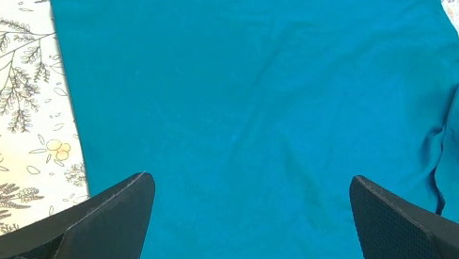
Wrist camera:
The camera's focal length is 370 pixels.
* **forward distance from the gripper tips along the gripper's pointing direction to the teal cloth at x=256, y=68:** 0.219 metres
